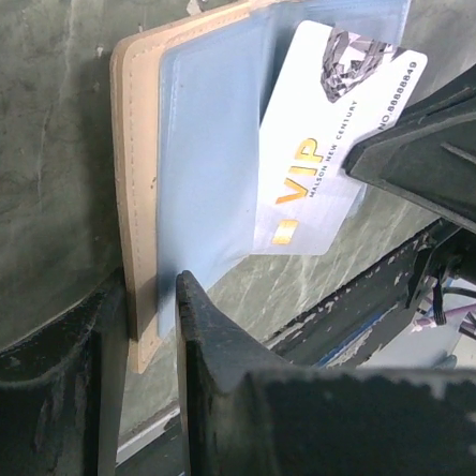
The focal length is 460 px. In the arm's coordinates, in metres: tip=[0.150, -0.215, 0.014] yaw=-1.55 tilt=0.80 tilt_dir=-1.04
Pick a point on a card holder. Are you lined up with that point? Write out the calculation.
Card holder: pixel (218, 69)
Where the gripper would land if lowered vertically: (152, 275)
Gap right in the picture ≈ 0.025 m
Gap up in the picture ≈ 0.061 m
Picture right, in the arm's axes = (cos(yaw), sin(yaw)) = (cos(-1.55), sin(-1.55)) = (0.021, -1.000)
Picture up, in the arm's axes = (-sin(yaw), cos(yaw)) = (1.000, 0.021)
Move = gap right × picture right + gap up × picture up = 0.025 × (0.021, -1.000) + 0.061 × (1.000, 0.021) = (0.062, -0.024) m
Target = tip + move = (0.150, -0.215) + (0.062, -0.024) = (0.212, -0.239) m
Length of the move = √(0.062² + (-0.024)²) = 0.066 m
Lined up (within 0.02 m)? 0.066 ≥ 0.02, so no
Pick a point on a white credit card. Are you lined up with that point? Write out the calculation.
White credit card: pixel (347, 78)
Where the gripper would land if lowered vertically: (152, 275)
Gap right in the picture ≈ 0.076 m
Gap up in the picture ≈ 0.054 m
Picture right, in the arm's axes = (cos(yaw), sin(yaw)) = (cos(-1.55), sin(-1.55)) = (0.021, -1.000)
Picture up, in the arm's axes = (-sin(yaw), cos(yaw)) = (1.000, 0.021)
Move = gap right × picture right + gap up × picture up = 0.076 × (0.021, -1.000) + 0.054 × (1.000, 0.021) = (0.056, -0.075) m
Target = tip + move = (0.150, -0.215) + (0.056, -0.075) = (0.206, -0.290) m
Length of the move = √(0.056² + (-0.075)²) = 0.094 m
Lined up (within 0.02 m)? 0.094 ≥ 0.02, so no
